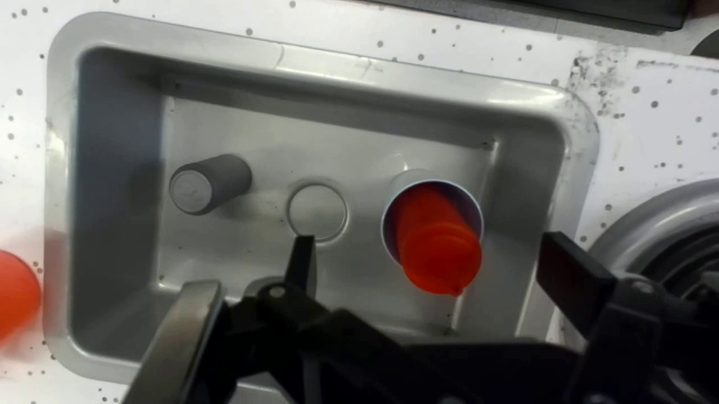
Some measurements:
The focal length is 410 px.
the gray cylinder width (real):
25 millimeters
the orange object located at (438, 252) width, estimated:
34 millimeters
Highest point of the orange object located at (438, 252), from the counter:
29 millimeters
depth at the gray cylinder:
213 millimeters
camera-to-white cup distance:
199 millimeters
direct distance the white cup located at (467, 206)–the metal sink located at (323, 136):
106 millimeters
